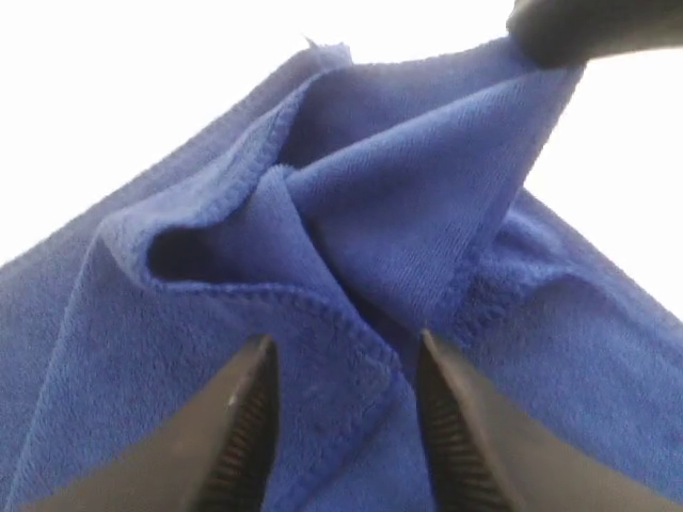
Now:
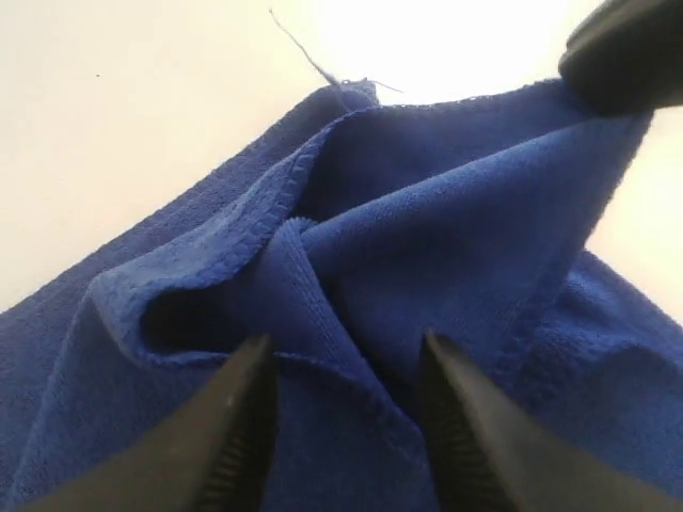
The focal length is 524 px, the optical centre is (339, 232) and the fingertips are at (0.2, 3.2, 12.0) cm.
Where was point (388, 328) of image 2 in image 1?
[361, 258]
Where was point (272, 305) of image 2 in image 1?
[261, 239]
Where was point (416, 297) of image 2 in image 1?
[384, 231]
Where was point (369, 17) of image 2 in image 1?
out of view
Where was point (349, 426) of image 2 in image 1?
[327, 340]
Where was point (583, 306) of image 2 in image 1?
[522, 238]
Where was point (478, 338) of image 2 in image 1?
[434, 265]
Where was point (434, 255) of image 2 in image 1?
[400, 195]
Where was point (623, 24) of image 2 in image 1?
out of view
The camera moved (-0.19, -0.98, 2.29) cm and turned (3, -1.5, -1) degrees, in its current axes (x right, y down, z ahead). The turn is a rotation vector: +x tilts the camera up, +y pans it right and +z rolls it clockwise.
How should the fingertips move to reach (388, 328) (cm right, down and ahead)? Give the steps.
Match in image 1: (361, 258)
Lens distortion: small
Without the rotation = (361, 258) rotated by (-3, 1.5, 1) degrees = (374, 286)
Parallax in y = 286 - 328 = -42 px
Pixels from centre = 286 - 232 = 54 px
Depth = (focal length × move down - pixels from centre × move ahead) / parallax = (524 × (-0.98) - 54 × 2.29) / (-42) = (-513.52 - 123.66) / (-42) = -637.18 / (-42) = 15.2 cm
Right of the camera = (x - centre x) × depth / focal length = (388 - 339) × 15.2 / 524 = 1.4 cm
Down from the camera = (y - centre y) × depth / focal length = (328 - 232) × 15.2 / 524 = 2.8 cm
Offset = (right, down, depth) - fingertips = (1.4, 2.8, 15.2) - (0.2, 3.2, 12.0) = (1.2, -0.4, 3.2) cm
Between the fingers? no
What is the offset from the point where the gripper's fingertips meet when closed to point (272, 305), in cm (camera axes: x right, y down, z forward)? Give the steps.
Match in image 1: (261, 239)
Lens distortion: small
Without the rotation = (261, 239) rotated by (-3, 1.5, 1) degrees = (274, 265)
Parallax in y = 265 - 305 = -40 px
Pixels from centre = 265 - 232 = 33 px
Depth = (focal length × move down - pixels from centre × move ahead) / parallax = (524 × (-0.98) - 33 × 2.29) / (-40) = (-513.52 - 75.57) / (-40) = -589.09 / (-40) = 14.7 cm
Right of the camera = (x - centre x) × depth / focal length = (272 - 339) × 14.7 / 524 = -1.9 cm
Down from the camera = (y - centre y) × depth / focal length = (305 - 232) × 14.7 / 524 = 2.0 cm
Offset = (right, down, depth) - fingertips = (-1.9, 2.0, 14.7) - (0.2, 3.2, 12.0) = (-2.1, -1.2, 2.7) cm
Between the fingers? no
